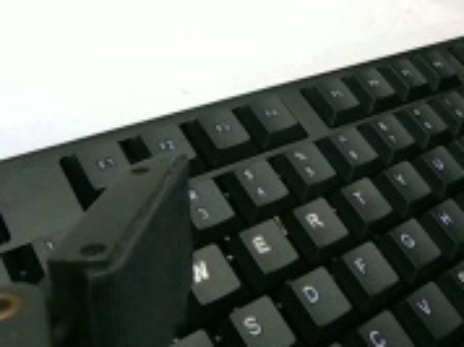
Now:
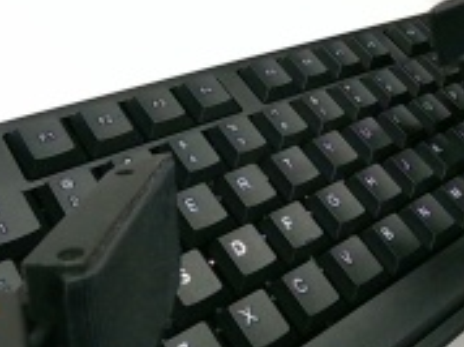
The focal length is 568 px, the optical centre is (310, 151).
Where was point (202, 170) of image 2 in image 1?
[269, 205]
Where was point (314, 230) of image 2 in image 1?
[389, 276]
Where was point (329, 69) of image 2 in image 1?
[397, 91]
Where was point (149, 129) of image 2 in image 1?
[212, 155]
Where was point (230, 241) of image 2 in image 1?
[302, 286]
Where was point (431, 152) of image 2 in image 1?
out of view
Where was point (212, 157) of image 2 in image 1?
[280, 190]
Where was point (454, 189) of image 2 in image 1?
out of view
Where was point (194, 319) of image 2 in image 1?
out of view
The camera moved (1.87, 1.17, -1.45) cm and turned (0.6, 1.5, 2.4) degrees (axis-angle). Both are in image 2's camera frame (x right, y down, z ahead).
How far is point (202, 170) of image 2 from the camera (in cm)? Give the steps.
In image 1: (269, 205)
Lens distortion: small
Without the rotation = (269, 205) rotated by (-0.6, -1.5, -2.4) degrees = (256, 213)
Shift in x = 256 − 202 = 54 px
Pixels from centre = 256 − 310 = -54 px
Depth = (focal length × move right − pixels from centre × move ahead) ÷ shift = (568 × 1.87 − (-54) × (-1.45)) ÷ 54 = (1062.16 − 78.3) ÷ 54 = 983.86 ÷ 54 = 18.2 cm
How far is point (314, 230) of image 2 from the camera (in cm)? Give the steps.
In image 1: (389, 276)
Lens distortion: small
Without the rotation = (389, 276) rotated by (-0.6, -1.5, -2.4) degrees = (379, 279)
Shift in x = 379 − 314 = 65 px
Pixels from centre = 379 − 310 = 69 px
Depth = (focal length × move right − pixels from centre × move ahead) ÷ shift = (568 × 1.87 − 69 × (-1.45)) ÷ 65 = (1062.16 − (-100.05)) ÷ 65 = 1162.21 ÷ 65 = 17.9 cm
